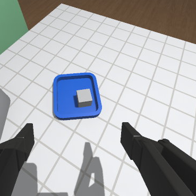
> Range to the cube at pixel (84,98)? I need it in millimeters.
244 millimeters from the camera.
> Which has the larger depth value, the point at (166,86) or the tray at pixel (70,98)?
the point at (166,86)
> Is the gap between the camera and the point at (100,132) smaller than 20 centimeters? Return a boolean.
false
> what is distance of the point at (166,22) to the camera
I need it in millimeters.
1799 millimeters or so.
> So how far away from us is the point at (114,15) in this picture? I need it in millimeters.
1758 millimeters from the camera.
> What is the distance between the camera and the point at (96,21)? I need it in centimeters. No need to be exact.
Approximately 40 centimeters.
